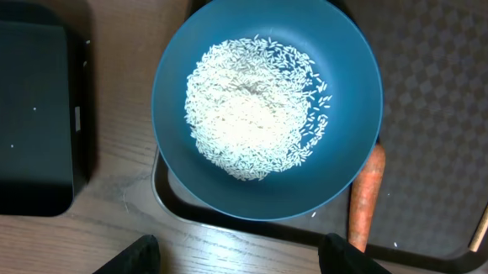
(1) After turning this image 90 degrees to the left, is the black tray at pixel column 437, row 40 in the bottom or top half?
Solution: top
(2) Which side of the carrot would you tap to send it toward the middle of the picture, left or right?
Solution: right
